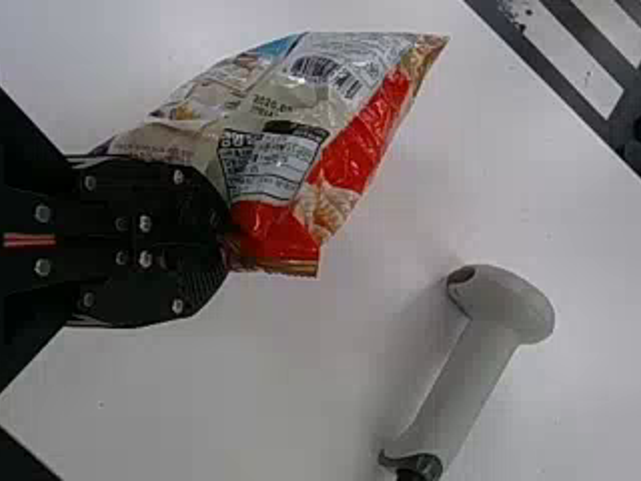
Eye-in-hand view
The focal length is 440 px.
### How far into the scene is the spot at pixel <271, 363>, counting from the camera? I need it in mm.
273 mm.

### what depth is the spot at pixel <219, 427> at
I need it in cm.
24.9 cm.

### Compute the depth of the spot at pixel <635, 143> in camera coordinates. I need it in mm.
1971 mm.

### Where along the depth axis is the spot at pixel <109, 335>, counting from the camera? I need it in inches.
9.8 in.

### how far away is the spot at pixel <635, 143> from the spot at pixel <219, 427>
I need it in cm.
242.5 cm.

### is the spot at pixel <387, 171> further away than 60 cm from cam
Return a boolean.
False

